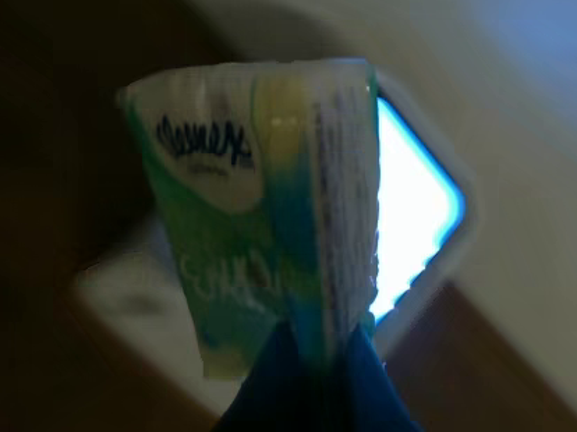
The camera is 19.8 centimeters above the work surface.
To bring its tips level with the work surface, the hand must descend 11.4 centimeters.
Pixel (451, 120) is 6.8 centimeters above the work surface.
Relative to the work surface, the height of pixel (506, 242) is 4.8 centimeters.
